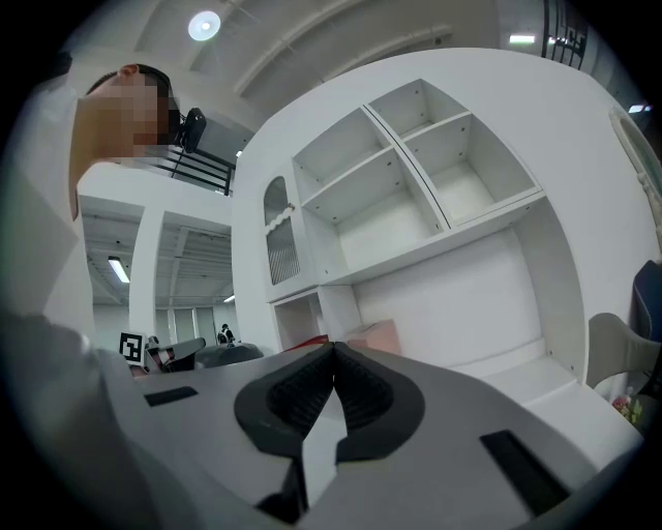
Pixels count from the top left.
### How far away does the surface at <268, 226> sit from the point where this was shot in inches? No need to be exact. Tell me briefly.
27 in.

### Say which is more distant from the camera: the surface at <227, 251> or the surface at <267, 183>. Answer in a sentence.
The farther one is the surface at <227, 251>.

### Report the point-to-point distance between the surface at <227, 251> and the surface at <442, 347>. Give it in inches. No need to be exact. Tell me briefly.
Straight line: 123 in.

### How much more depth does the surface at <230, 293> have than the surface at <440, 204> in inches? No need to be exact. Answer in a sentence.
Depth difference is 173 in.

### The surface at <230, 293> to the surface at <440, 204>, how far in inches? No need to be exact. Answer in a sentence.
My estimate is 233 in.

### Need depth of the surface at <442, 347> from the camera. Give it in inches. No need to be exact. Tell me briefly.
About 19 in from the camera.

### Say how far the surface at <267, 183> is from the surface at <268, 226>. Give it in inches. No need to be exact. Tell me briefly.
roughly 11 in

